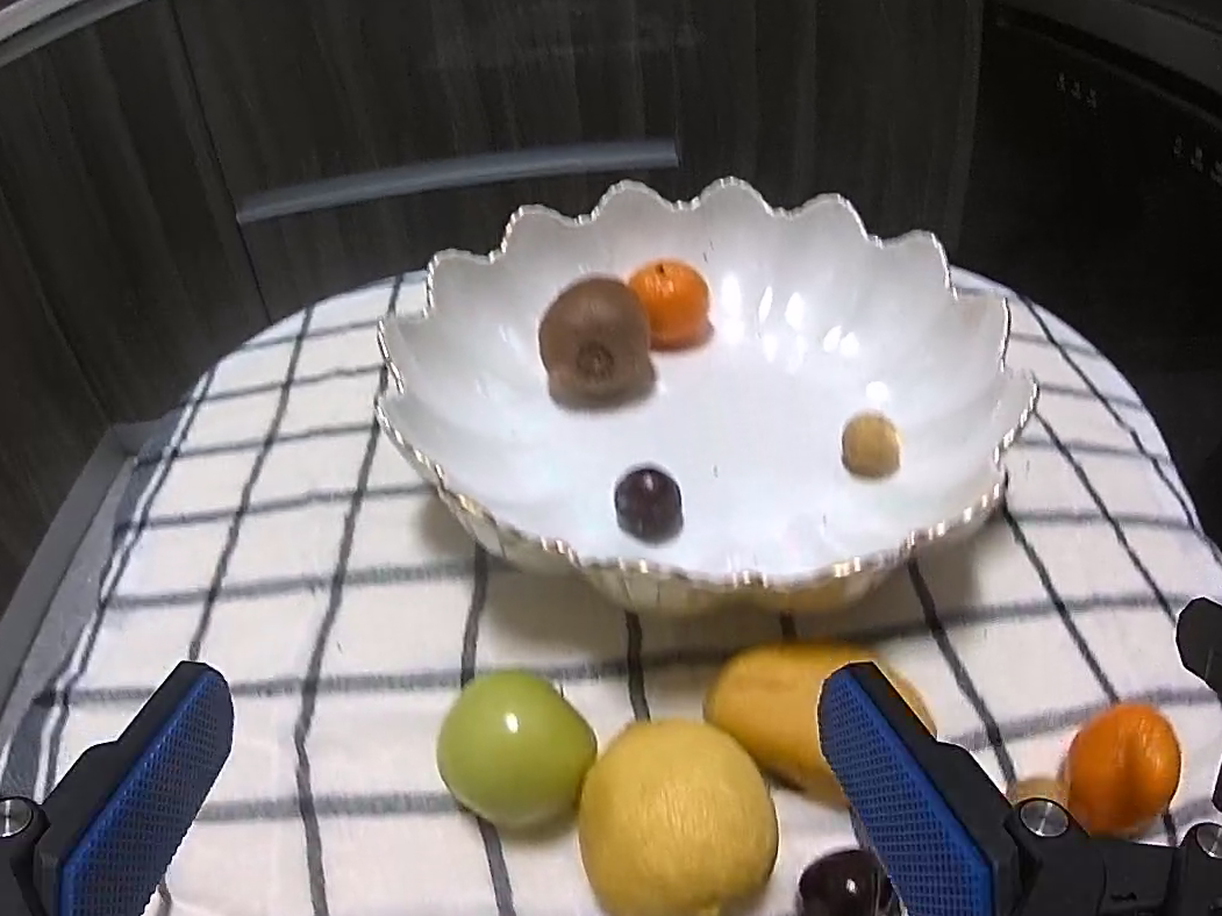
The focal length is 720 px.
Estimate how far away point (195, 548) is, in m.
0.319
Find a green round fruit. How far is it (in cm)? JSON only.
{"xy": [517, 752], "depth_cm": 18.9}
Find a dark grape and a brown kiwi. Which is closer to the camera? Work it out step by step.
Dark grape: at (647, 495), depth ~ 27.5 cm
Brown kiwi: at (594, 333), depth ~ 32.4 cm
Depths: 27.5 < 32.4
Closer: dark grape
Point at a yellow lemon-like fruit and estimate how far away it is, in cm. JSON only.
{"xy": [679, 825], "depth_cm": 15.7}
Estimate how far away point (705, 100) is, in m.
0.766
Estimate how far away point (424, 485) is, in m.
0.335
